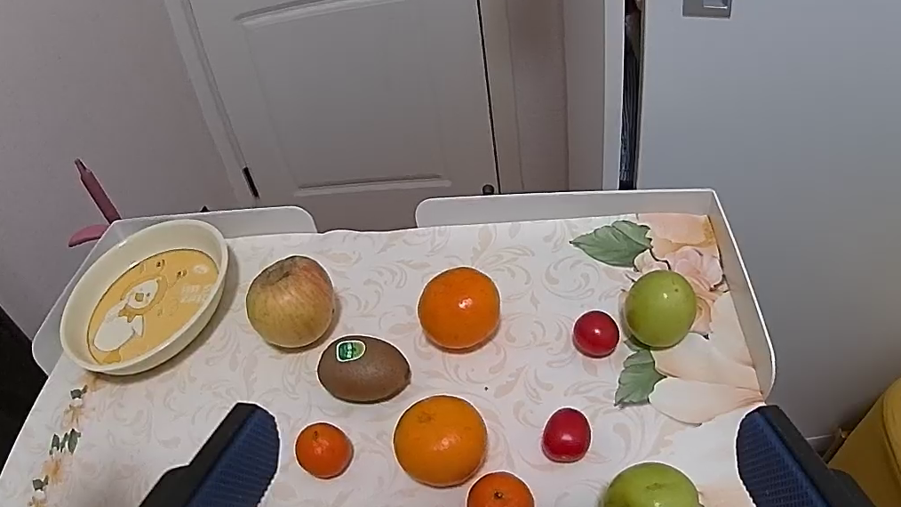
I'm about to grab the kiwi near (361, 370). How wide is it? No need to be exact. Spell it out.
forty-six millimetres
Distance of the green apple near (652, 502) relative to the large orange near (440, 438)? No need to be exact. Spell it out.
one hundred twenty-five millimetres
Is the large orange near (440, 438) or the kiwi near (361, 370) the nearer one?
the large orange
